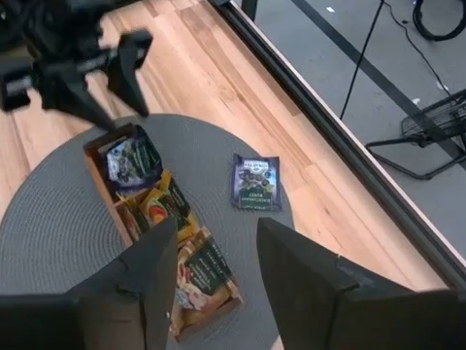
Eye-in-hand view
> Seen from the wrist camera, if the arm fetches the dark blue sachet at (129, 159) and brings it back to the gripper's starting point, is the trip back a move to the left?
no
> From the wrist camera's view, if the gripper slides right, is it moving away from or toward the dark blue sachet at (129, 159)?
away from
